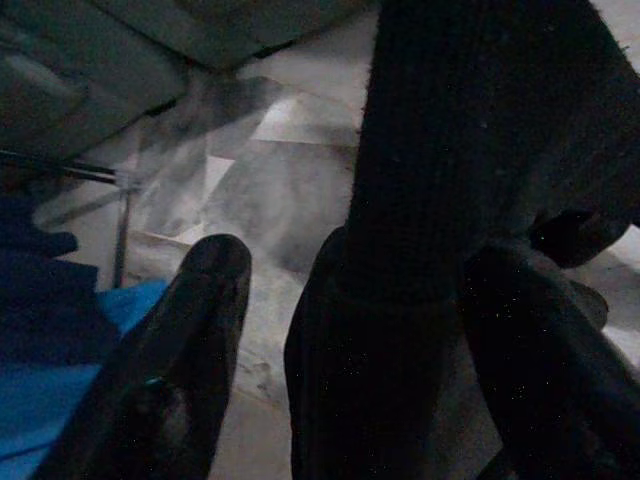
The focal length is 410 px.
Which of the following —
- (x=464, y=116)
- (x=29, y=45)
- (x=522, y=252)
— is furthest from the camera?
(x=29, y=45)

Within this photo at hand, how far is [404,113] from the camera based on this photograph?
0.062 m

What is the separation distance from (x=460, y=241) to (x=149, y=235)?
3.803 ft

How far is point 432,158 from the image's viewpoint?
6.4cm

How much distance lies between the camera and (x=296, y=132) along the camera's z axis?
95.3cm

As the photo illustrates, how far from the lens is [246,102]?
103.9 cm

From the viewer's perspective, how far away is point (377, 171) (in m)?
0.066

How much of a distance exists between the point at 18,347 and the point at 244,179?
59.1 centimetres

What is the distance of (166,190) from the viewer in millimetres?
1114

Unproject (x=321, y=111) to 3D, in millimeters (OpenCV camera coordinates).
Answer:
(-4, -298, 932)

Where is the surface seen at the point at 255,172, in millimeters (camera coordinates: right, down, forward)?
(-165, -165, 985)

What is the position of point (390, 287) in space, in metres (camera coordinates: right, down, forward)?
(0.012, 0.008, 0.072)

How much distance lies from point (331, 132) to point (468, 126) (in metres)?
0.877

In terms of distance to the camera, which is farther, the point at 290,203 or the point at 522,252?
the point at 290,203

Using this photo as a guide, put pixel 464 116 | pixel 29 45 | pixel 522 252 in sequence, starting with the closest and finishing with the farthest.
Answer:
pixel 464 116 < pixel 522 252 < pixel 29 45

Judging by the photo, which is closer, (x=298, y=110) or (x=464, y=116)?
(x=464, y=116)

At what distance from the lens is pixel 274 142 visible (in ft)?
3.203

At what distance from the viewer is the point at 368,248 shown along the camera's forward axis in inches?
2.88

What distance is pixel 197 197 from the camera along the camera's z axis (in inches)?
41.65

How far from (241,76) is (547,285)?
1.112m

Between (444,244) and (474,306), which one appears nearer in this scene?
(444,244)

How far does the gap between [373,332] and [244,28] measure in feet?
3.144

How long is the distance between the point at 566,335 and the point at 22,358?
26.05 inches
